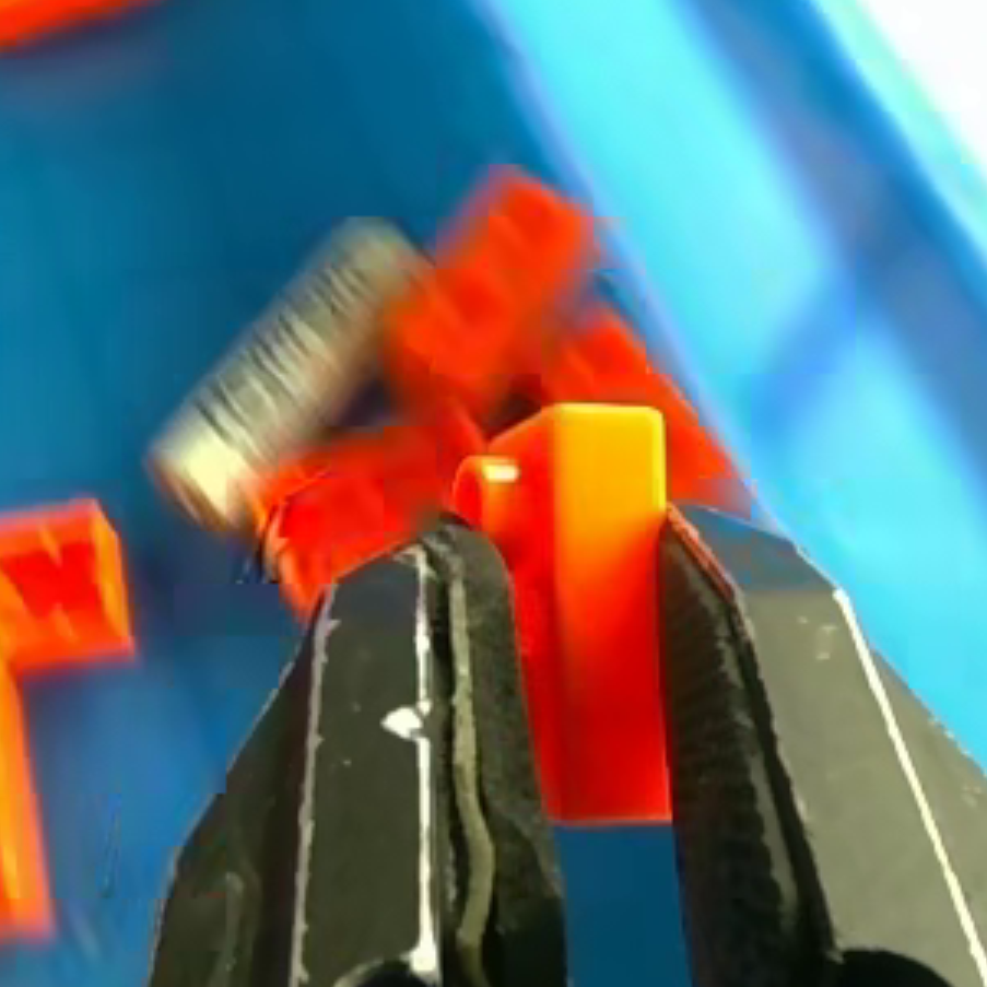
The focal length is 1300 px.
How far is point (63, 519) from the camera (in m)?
0.158
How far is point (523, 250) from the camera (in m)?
0.173
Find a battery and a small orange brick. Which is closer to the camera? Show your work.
Battery: pixel (277, 365), depth ~ 17.2 cm
Small orange brick: pixel (595, 591), depth ~ 9.4 cm
Compare the depths: 9.4 < 17.2
Closer to the camera: small orange brick
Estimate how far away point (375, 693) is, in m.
0.070
